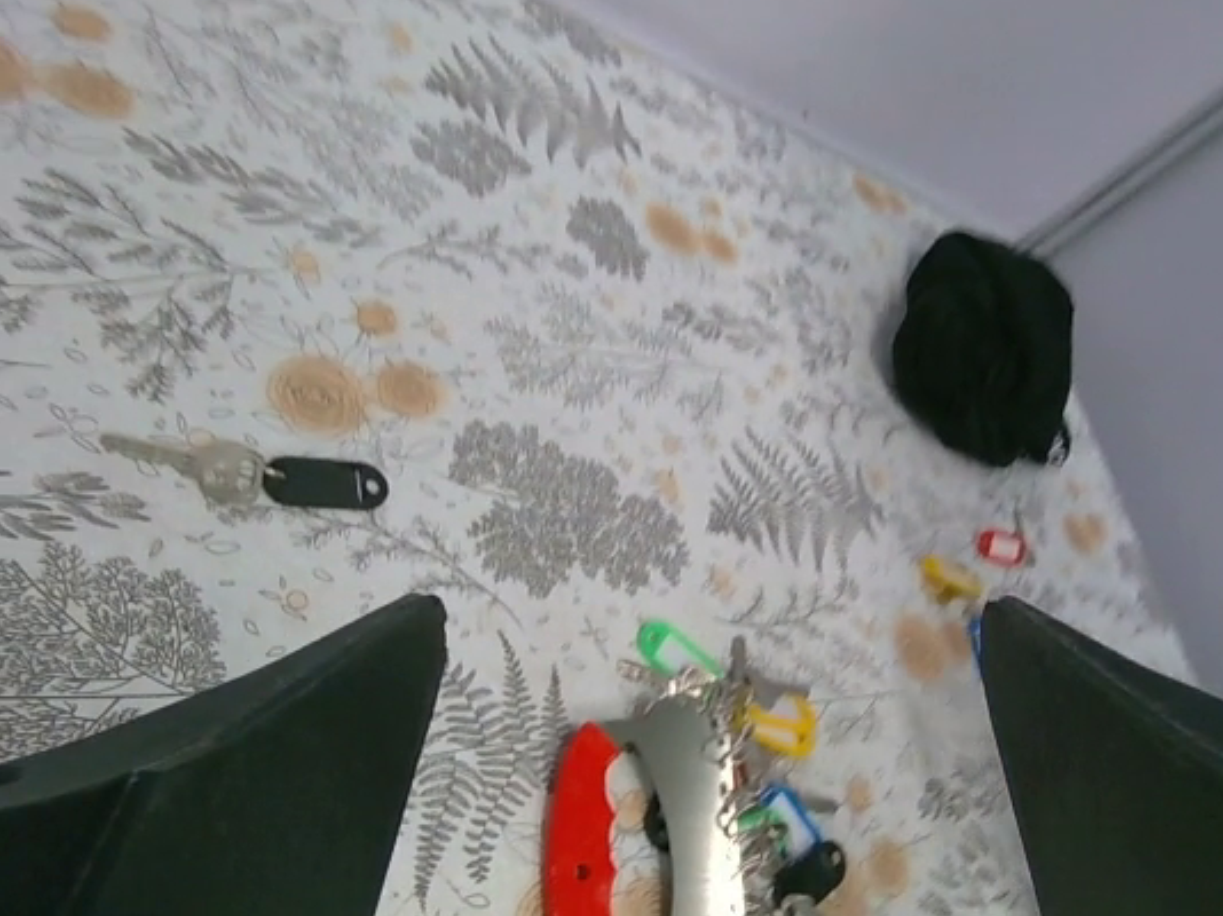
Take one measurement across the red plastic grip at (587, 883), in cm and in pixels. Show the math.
Actual span ≈ 2.7 cm
Opposite edges: (543, 884), (612, 883)
Span in pixels = √((612 - 543)² + (884 - 883)²) = 69 px
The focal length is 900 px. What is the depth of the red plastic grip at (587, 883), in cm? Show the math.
Distance = focal length · actual span / span in pixels = 900 · 2.7 / 69 = 35.2 cm
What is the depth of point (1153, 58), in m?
0.802
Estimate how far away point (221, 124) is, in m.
0.401
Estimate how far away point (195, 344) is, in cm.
34.7
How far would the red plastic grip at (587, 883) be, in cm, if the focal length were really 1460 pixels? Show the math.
Distance = focal length · actual span / span in pixels = 1460 · 2.7 / 69 = 57.1 cm
